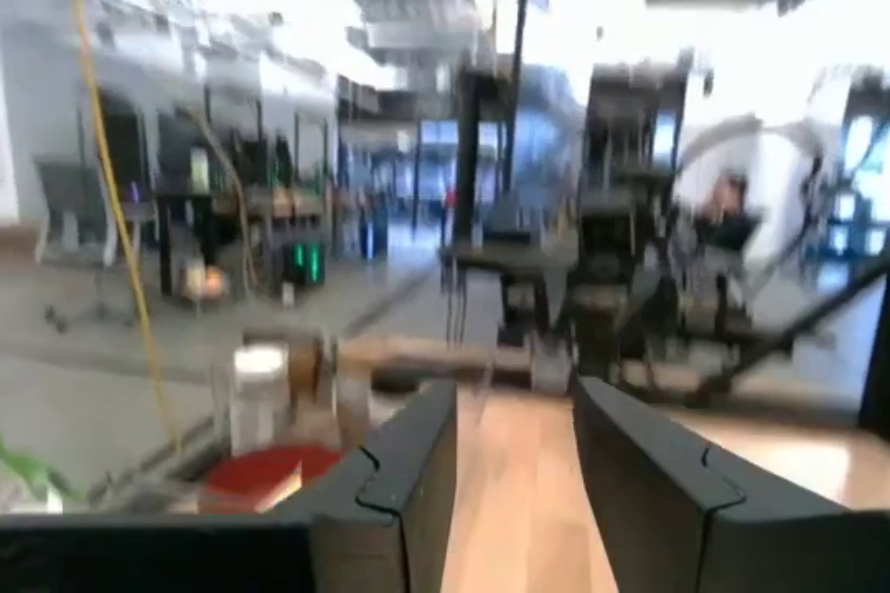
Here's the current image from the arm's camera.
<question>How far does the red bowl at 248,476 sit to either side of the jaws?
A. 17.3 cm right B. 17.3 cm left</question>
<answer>B</answer>
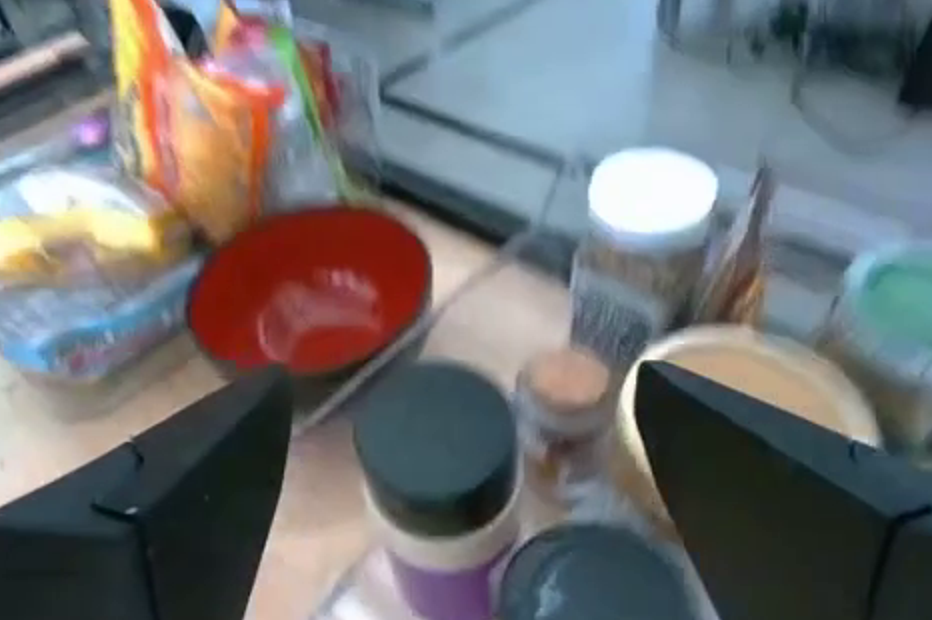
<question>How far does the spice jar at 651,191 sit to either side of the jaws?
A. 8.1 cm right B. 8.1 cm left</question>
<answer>A</answer>
